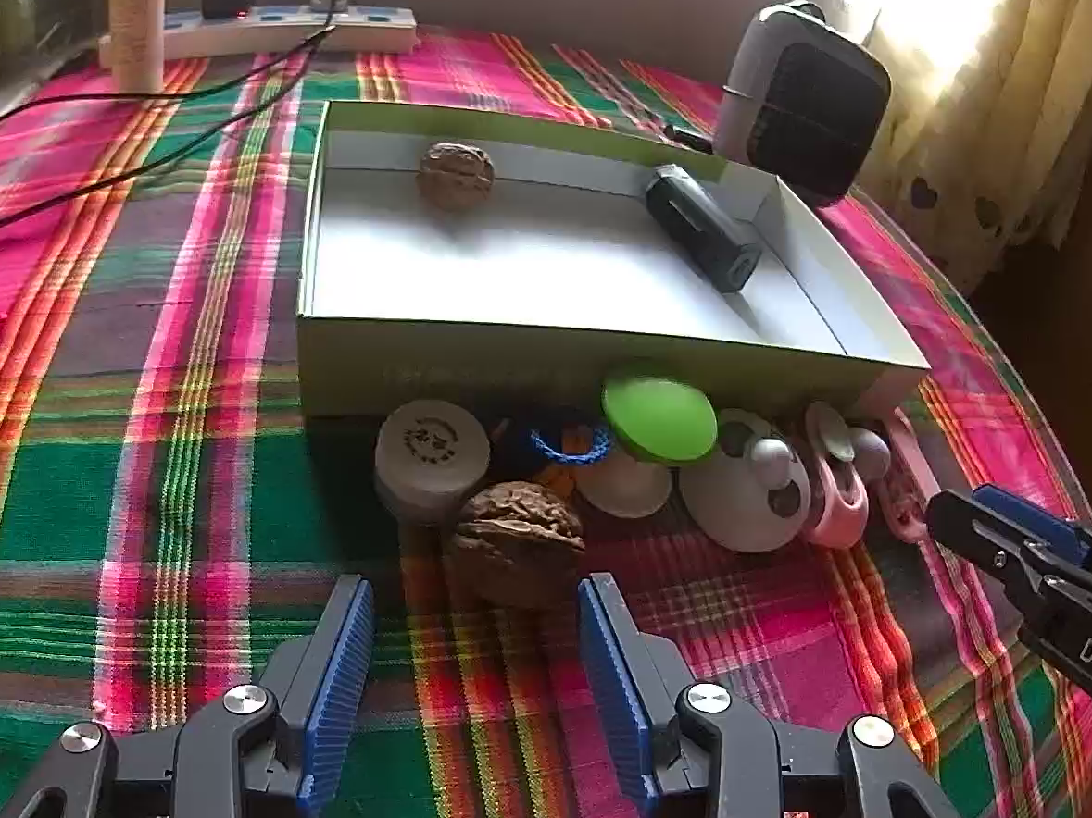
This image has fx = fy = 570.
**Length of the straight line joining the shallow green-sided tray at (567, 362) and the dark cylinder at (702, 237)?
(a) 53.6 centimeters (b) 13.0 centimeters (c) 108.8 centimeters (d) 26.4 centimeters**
b

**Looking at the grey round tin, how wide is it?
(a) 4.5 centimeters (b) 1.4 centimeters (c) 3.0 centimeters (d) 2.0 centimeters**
c

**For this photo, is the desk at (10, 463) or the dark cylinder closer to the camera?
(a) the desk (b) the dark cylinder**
a

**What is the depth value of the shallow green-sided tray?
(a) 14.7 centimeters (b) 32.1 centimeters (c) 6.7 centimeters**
a

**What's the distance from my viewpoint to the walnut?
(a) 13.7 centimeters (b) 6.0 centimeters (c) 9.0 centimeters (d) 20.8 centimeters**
d

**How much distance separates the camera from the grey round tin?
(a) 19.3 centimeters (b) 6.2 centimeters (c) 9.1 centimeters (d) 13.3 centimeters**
d

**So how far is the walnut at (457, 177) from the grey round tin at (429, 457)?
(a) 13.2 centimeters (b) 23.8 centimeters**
a

